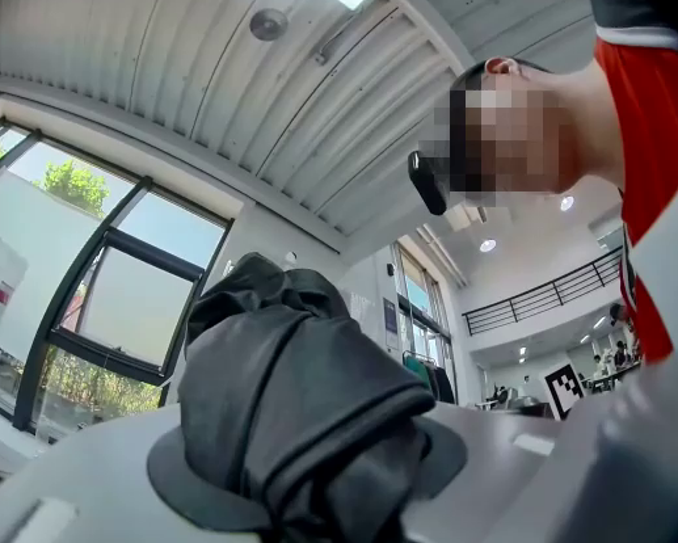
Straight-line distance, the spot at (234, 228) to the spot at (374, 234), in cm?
They're about 142.0 centimeters apart.
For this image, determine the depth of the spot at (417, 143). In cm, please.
The depth is 161.6 centimeters.
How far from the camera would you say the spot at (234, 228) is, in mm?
Approximately 1473 millimeters.
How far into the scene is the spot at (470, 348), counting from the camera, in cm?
Roughly 583.8 centimeters from the viewpoint.
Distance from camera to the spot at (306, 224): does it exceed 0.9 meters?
yes
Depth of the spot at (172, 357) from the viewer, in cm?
Estimated at 97.6 centimeters.
